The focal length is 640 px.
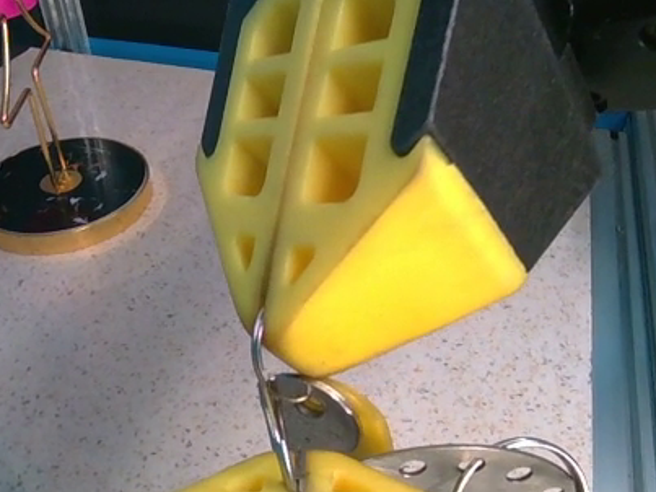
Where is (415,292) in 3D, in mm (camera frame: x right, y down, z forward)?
(13, 7, 93)

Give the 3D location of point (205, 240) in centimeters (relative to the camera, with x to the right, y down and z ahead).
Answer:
(-10.1, -0.5, 52.2)

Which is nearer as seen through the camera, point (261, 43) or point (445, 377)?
point (261, 43)

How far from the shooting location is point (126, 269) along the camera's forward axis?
1.619ft

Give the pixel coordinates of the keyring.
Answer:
[264,388]

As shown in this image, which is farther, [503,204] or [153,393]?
[153,393]

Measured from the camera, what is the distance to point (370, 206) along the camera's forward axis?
0.277 feet

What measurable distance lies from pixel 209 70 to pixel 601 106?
69.6 cm

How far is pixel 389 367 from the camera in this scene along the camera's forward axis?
423 millimetres

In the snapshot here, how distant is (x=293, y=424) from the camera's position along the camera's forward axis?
0.103 meters

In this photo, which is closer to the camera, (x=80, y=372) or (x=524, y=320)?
(x=80, y=372)

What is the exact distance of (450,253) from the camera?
0.090 m

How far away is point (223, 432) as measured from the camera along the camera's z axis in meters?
0.381

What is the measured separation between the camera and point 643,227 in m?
0.544

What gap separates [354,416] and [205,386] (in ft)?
1.061

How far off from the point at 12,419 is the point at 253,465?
0.363m

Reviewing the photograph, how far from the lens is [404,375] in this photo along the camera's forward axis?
41.7 centimetres
